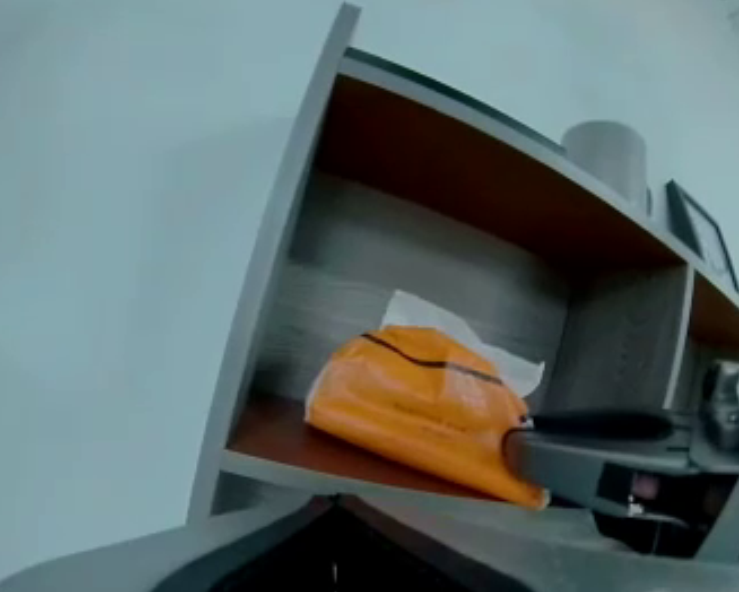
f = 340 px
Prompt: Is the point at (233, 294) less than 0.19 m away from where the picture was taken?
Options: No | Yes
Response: No

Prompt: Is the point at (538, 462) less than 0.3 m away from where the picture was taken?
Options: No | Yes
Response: Yes

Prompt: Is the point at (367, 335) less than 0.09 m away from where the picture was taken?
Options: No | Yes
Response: No

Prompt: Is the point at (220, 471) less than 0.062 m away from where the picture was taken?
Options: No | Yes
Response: No

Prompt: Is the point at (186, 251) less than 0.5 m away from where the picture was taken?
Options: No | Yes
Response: Yes

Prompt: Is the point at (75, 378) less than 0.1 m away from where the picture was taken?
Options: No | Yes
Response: No

